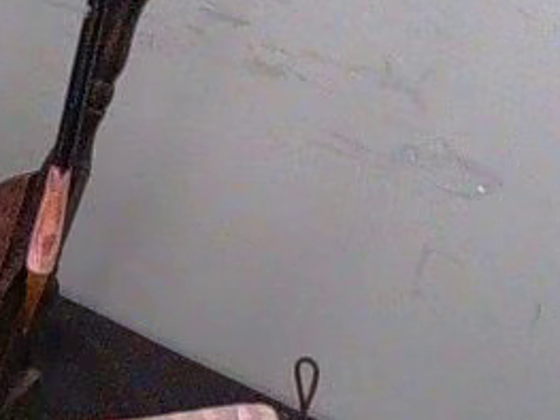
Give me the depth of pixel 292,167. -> 44.3 cm.
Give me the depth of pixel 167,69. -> 44.2 cm.
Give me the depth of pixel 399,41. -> 41.9 cm.
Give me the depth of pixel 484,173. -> 42.9 cm.
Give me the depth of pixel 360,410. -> 47.4 cm.
